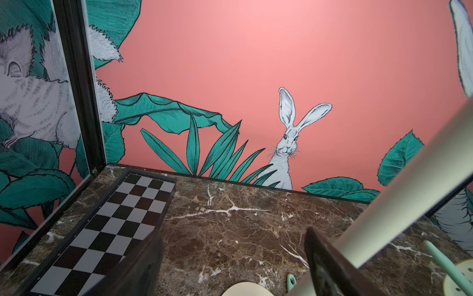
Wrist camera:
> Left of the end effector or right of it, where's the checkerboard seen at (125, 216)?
left
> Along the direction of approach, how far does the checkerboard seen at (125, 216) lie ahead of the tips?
0.160 m
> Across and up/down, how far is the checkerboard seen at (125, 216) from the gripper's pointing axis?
left: 0.202 m, then down: 0.169 m
